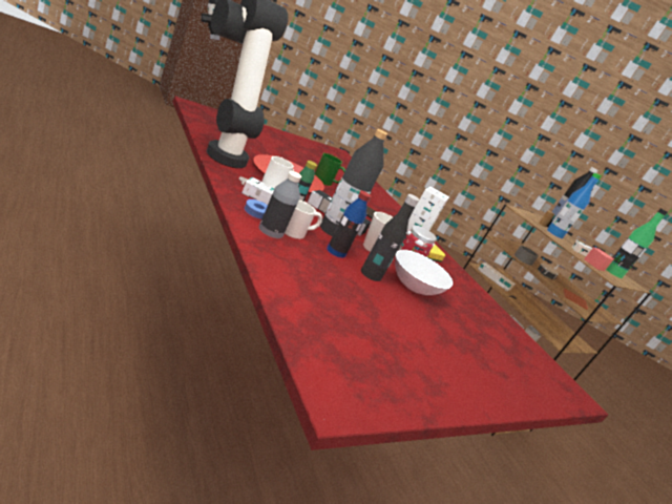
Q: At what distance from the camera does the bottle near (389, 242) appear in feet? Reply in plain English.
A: Roughly 4 ft from the viewpoint.
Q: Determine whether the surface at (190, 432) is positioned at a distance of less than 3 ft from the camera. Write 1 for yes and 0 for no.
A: 0
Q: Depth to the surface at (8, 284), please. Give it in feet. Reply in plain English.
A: 5 ft, roughly.
